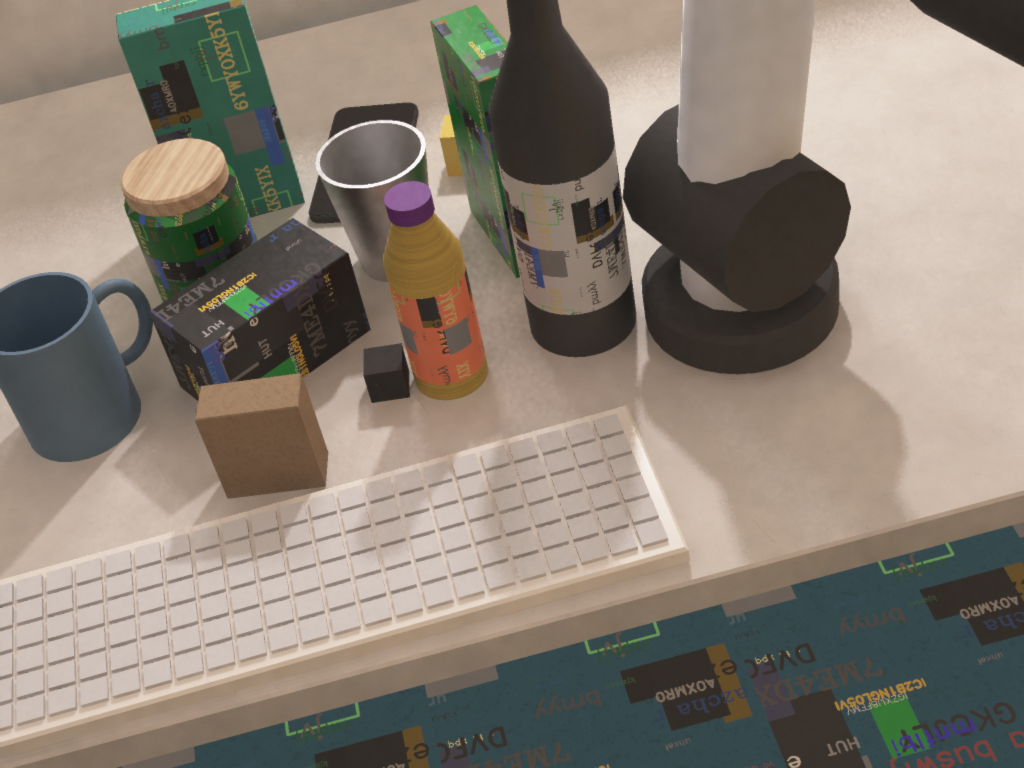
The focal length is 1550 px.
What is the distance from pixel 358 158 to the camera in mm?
1155

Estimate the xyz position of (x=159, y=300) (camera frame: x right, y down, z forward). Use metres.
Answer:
(-0.270, -0.064, 1.190)

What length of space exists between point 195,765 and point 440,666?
3.584ft

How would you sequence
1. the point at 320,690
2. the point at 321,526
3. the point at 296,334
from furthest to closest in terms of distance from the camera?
the point at 296,334, the point at 321,526, the point at 320,690

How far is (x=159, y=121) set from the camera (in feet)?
3.838

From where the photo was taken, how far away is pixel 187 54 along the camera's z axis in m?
1.139

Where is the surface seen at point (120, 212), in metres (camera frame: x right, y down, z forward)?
(-0.323, -0.141, 1.280)

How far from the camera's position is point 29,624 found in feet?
3.131

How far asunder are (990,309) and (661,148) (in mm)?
252

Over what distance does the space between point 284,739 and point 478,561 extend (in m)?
1.070

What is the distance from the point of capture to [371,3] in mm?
1473

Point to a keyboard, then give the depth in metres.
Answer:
(328,577), 0.945 metres

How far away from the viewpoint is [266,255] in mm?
1087

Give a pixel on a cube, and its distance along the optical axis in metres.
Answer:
(386, 373), 1.055 metres

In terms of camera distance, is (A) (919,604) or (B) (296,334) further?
(A) (919,604)

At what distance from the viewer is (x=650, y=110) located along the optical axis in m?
1.270

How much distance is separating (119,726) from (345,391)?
28.6cm

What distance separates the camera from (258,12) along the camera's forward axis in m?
1.455
